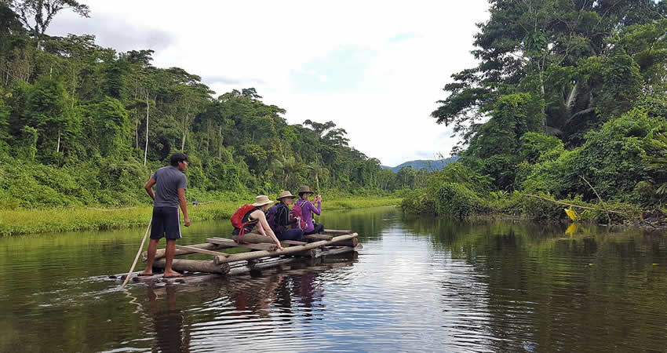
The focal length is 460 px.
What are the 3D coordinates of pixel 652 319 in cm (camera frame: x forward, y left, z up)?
(520, -359, -161)

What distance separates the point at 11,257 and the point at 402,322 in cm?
1019

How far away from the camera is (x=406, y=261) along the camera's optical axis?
10.2 m

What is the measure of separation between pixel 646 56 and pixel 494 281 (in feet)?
92.3

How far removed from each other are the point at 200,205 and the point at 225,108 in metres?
20.1

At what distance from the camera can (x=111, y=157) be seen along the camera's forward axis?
36.2m

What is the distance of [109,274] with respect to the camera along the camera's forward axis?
8523 millimetres

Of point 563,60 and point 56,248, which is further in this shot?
point 563,60

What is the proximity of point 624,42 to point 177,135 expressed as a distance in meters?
37.2

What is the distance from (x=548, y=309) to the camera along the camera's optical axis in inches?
227

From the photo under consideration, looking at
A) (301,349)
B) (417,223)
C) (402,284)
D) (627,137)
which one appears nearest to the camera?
(301,349)

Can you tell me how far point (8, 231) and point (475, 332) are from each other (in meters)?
18.5

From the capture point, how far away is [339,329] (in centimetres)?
504

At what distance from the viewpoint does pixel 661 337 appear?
180 inches

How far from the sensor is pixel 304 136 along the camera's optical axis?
69750 mm

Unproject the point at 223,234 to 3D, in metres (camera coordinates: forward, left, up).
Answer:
(17.58, 4.20, -2.20)

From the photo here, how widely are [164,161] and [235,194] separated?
7.28 m

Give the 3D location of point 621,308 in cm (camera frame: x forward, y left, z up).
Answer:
(574, -357, -164)

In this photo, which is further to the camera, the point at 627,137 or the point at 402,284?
the point at 627,137

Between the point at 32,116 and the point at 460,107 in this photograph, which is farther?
the point at 460,107

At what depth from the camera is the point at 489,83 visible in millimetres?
37406

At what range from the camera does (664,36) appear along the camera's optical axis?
29.8 metres

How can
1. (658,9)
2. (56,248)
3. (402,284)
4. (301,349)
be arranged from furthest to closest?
1. (658,9)
2. (56,248)
3. (402,284)
4. (301,349)
